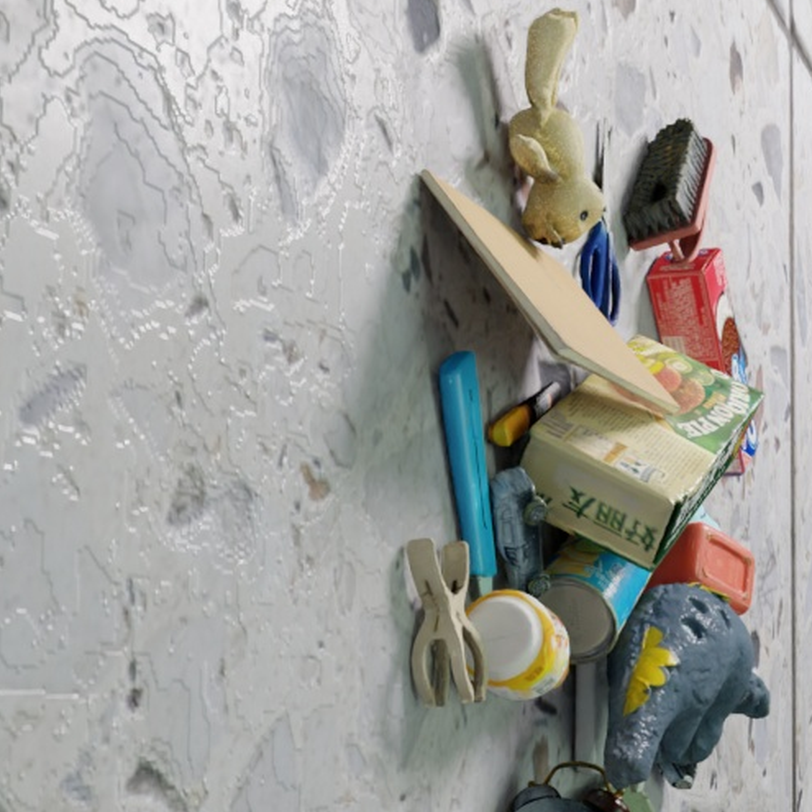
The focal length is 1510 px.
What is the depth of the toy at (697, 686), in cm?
112.3
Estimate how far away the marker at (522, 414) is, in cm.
103.0
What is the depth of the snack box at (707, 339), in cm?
135.3
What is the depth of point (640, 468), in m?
1.049
